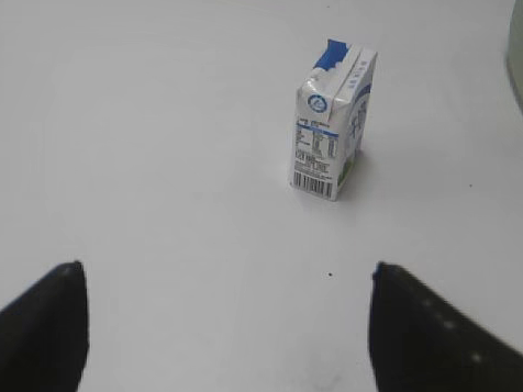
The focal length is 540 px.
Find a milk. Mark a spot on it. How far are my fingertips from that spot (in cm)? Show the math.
Where the fingertips would meet: pixel (228, 305), depth ≈ 12.0 cm
Milk: pixel (333, 94), depth ≈ 34.6 cm
Ahead = object depth − fingertip depth = 34.6 − 12.0 = 22.6 cm
Right of the fingertips ≈ 7.1 cm
Down from the fingertips ≈ -7.4 cm
Distance = √(ahead² + right² + down²) = √(22.6² + 7.1² + (-7.4)²) = 24.8 cm
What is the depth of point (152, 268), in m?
0.402
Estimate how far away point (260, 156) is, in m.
0.475
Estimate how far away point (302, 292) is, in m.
0.384
